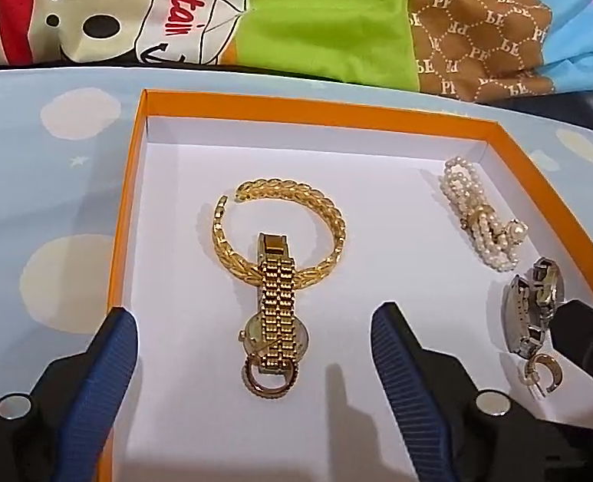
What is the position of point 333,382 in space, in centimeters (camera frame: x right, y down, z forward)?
(1.3, 4.9, 16.0)

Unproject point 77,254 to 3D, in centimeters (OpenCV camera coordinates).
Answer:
(-8.6, 0.7, 17.2)

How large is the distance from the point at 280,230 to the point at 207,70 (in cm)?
16.5

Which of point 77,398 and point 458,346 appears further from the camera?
point 458,346

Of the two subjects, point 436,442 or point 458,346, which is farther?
point 458,346

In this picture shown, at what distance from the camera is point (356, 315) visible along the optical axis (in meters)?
0.182

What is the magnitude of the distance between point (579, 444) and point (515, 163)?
0.207 m

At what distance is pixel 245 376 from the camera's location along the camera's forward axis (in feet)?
0.501

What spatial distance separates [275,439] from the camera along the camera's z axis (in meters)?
0.141

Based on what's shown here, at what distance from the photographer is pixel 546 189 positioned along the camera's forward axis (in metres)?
0.226

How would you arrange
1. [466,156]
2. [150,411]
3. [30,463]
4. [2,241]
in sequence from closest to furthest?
[30,463]
[150,411]
[2,241]
[466,156]

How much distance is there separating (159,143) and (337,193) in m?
0.093

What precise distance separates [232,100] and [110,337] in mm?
156

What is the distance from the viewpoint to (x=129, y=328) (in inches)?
4.31

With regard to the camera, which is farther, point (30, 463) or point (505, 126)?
point (505, 126)

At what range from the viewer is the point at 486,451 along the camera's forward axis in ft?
0.239

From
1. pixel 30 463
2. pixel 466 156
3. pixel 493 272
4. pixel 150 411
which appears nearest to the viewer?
pixel 30 463

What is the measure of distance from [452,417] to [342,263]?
0.403ft

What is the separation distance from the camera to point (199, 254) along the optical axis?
7.35 inches

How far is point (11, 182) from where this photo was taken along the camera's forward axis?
0.190m

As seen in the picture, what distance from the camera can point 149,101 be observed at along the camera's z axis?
214 millimetres

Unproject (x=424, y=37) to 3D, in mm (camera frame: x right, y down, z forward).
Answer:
(107, -162, 349)

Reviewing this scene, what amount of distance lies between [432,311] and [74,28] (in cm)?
28.6
